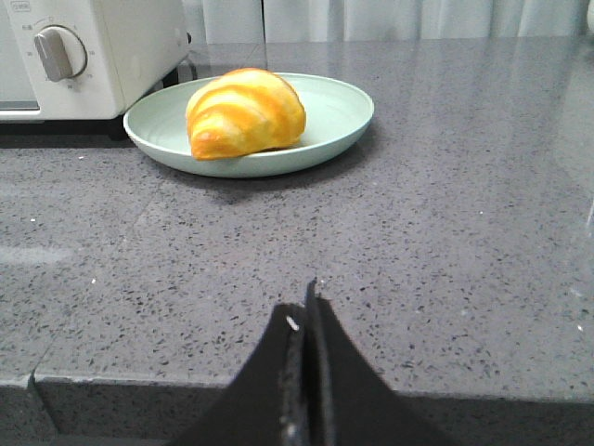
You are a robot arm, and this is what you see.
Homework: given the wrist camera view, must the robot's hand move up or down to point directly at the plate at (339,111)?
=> up
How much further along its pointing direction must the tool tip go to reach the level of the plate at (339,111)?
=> 30.8 centimetres
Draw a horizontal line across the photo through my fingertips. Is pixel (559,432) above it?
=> no
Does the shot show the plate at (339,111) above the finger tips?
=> yes
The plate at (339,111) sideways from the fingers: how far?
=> right: 3.4 centimetres
